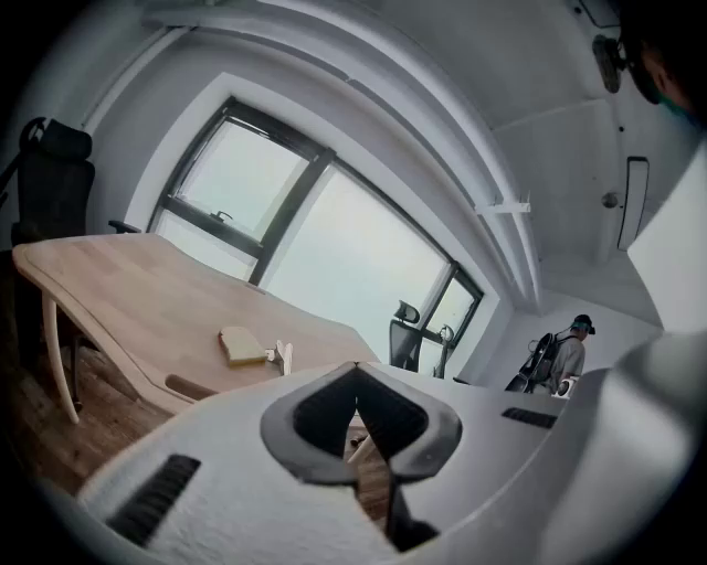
the spot at pixel (360, 345) depth from viewpoint = 0.865 m
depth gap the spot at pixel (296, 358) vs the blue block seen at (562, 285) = Not in frame
range to the spot at pixel (340, 265) = 1.353 m
